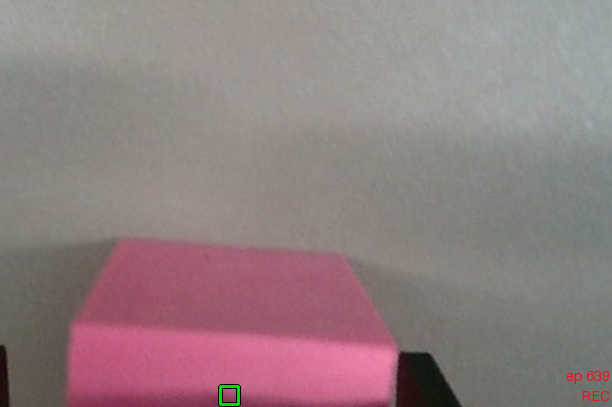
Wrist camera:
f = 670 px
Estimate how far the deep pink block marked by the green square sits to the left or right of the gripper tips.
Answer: 8 millimeters right
